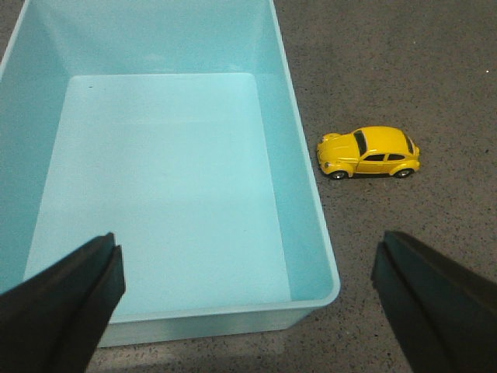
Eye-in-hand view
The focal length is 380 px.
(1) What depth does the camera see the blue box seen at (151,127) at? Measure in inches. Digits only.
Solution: 16.1
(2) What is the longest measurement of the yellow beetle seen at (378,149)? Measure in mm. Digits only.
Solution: 100
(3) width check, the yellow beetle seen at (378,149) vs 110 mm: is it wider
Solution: nope
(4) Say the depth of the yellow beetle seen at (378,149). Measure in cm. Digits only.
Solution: 36.8
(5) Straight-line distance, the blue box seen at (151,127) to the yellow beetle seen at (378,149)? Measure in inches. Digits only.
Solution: 9.3
